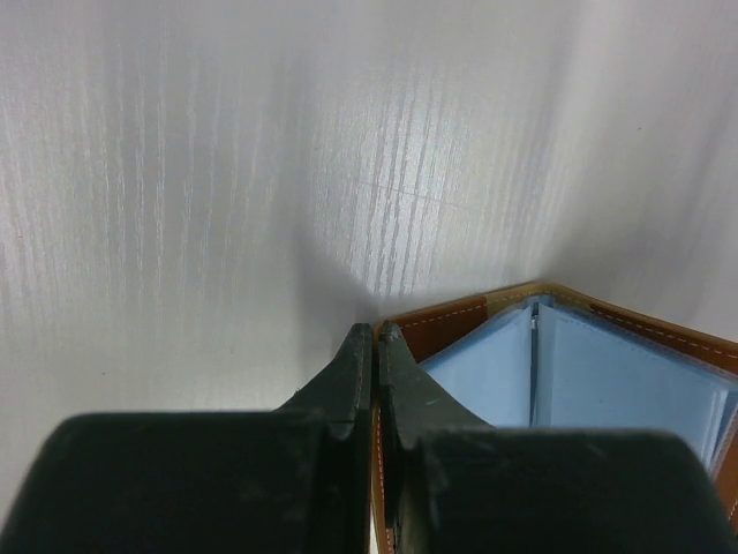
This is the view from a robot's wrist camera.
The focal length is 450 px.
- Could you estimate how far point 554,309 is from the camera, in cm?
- The camera is separated from point 554,309 by 16.1 centimetres.
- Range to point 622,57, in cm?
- The distance from the camera to point 622,57 is 14.1 centimetres.
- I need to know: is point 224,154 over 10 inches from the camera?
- No.
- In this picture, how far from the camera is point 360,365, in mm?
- From the viewpoint of this photo, point 360,365 is 104 millimetres away.
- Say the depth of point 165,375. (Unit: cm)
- The distance from the camera to point 165,375 is 13.5 centimetres.
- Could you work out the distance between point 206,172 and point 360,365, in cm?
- The direct distance between point 206,172 and point 360,365 works out to 6.4 centimetres.
